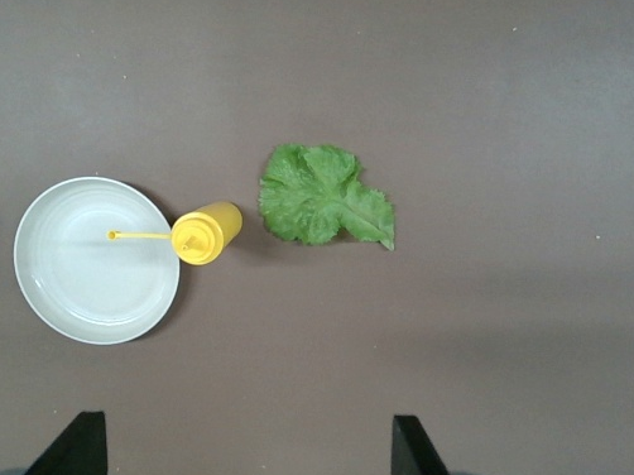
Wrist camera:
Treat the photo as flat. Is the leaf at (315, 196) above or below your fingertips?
above
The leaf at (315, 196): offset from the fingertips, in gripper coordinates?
4.7cm to the right / 7.3cm up / 39.6cm forward
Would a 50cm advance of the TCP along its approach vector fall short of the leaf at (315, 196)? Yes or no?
no
